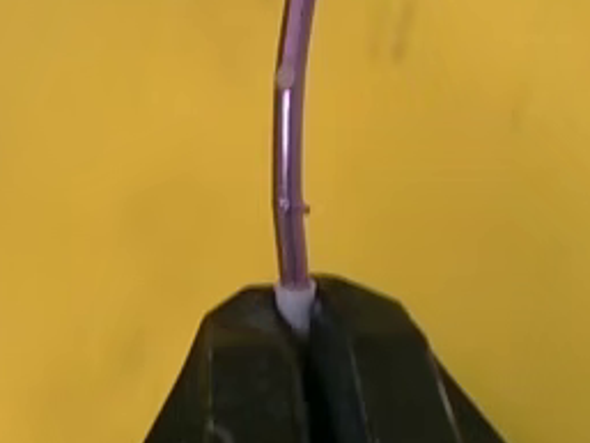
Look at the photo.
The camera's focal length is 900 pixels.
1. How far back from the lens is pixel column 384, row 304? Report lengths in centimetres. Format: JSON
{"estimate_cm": 8.7}
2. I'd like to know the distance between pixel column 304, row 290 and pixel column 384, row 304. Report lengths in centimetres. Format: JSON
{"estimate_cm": 0.8}
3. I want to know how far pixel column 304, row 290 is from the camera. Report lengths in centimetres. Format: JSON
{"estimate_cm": 8.9}
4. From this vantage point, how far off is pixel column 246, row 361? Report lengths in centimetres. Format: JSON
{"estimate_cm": 7.8}
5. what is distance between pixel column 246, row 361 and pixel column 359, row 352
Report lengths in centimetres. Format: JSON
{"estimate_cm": 1.0}
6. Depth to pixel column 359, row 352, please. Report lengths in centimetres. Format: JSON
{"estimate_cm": 7.9}
